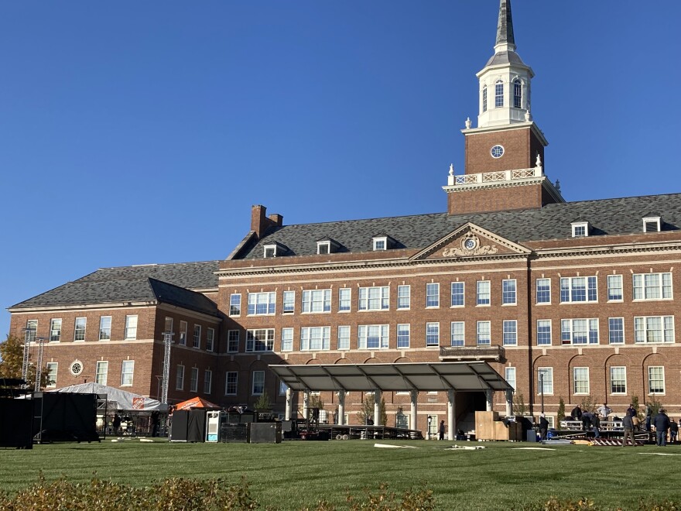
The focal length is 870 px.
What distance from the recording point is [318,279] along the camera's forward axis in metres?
73.3

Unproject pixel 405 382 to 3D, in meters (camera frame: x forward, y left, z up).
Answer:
(53.53, -4.00, -7.87)

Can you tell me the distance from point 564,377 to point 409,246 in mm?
16865

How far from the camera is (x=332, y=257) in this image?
7281cm

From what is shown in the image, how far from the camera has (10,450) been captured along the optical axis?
28.5 m

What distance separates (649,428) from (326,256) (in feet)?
113

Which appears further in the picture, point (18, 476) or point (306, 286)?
point (306, 286)

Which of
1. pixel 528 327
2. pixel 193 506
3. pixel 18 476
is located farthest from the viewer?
pixel 528 327

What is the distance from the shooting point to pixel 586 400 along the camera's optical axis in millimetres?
61312

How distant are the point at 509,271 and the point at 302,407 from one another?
20181mm

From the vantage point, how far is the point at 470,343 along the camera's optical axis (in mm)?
66375

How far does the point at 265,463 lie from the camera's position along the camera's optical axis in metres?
22.5

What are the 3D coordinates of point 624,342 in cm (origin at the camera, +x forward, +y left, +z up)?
(6166, -2026, -620)

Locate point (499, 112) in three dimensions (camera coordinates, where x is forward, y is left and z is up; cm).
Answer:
(7719, -1418, 1273)

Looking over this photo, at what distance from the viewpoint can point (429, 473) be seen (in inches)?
784

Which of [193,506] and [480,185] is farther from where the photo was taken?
[480,185]

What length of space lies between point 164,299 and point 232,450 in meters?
43.8

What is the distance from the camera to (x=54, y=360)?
237 ft

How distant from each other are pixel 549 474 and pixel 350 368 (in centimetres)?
3310

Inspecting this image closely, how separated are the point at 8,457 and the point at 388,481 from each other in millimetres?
12568

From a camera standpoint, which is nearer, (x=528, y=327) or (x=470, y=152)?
(x=528, y=327)

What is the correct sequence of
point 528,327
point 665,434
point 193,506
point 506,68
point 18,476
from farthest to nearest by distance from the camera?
1. point 506,68
2. point 528,327
3. point 665,434
4. point 18,476
5. point 193,506

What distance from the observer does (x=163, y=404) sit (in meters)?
51.2
